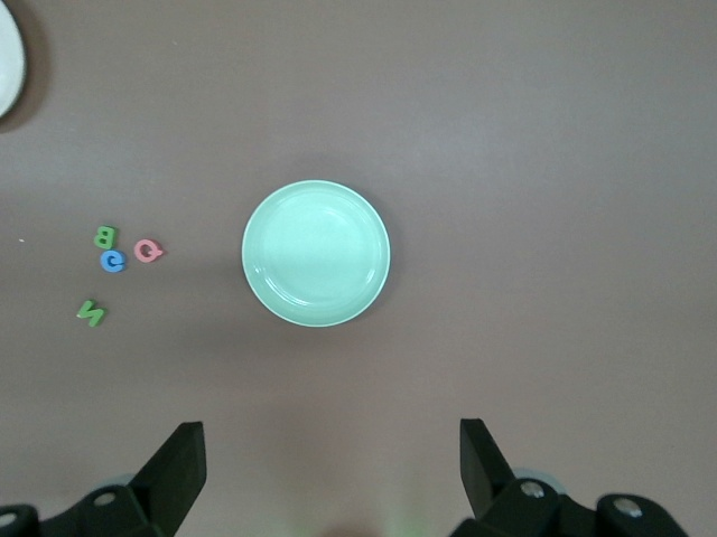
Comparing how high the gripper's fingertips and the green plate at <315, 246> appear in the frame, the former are lower.
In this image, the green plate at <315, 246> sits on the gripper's left.
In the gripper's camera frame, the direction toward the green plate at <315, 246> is up.
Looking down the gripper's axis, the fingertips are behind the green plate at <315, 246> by 0.445 metres.
